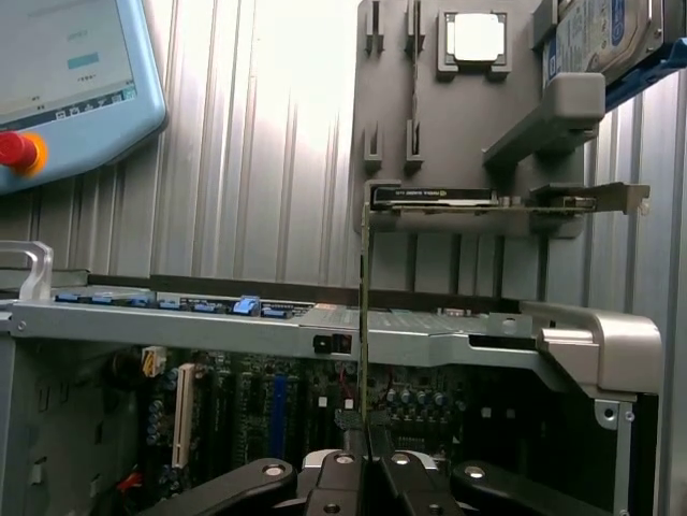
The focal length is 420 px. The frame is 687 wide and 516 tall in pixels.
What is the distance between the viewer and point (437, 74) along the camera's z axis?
37.8cm

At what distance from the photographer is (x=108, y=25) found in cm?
36.2

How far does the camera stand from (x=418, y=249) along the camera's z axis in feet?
1.263

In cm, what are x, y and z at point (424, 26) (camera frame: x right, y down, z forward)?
(7.1, -20.4, 36.2)

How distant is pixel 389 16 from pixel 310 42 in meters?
0.076

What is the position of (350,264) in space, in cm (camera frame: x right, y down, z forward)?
(0.7, 0.2, 38.5)

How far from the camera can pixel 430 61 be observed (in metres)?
0.383

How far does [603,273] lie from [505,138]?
164 millimetres

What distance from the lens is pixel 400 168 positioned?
0.380 metres

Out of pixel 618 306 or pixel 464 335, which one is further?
pixel 618 306

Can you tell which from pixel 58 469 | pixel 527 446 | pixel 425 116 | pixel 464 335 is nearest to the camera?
pixel 464 335

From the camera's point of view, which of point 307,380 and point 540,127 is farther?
point 307,380

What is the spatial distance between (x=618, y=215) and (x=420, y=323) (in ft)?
0.818

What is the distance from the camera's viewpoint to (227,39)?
39.7 centimetres

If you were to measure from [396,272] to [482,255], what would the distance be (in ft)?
0.262

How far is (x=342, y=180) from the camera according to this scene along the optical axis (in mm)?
388

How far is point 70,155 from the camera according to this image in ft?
1.163

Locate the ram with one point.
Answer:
(364,324)
